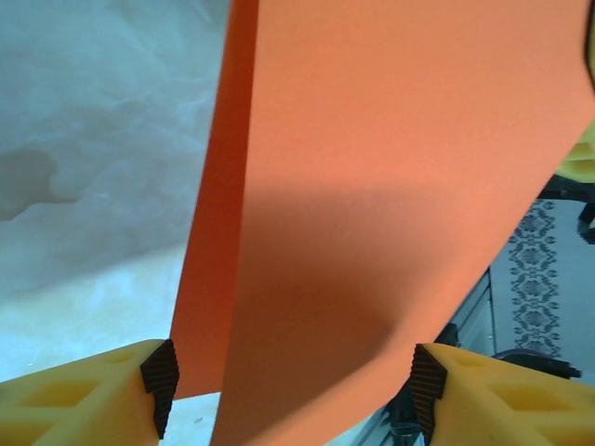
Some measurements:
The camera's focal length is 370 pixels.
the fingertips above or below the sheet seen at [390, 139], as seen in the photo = below
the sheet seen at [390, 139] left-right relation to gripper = right
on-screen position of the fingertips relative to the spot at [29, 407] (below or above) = above
